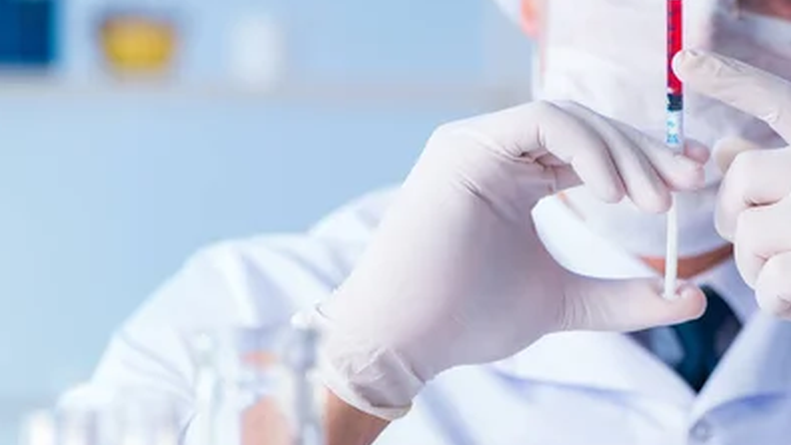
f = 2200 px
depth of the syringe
81 centimetres
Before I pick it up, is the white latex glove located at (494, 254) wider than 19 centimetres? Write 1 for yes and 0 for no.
0
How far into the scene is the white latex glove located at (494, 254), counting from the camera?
85 centimetres
